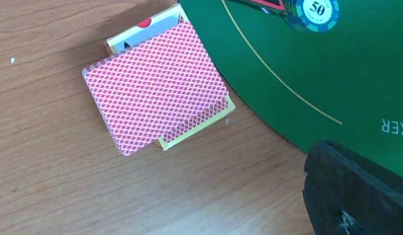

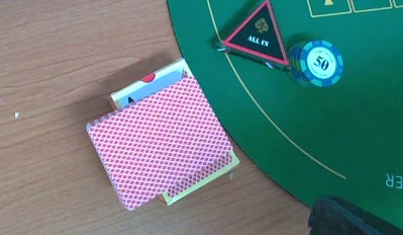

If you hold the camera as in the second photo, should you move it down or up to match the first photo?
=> Down
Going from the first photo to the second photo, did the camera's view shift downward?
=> No
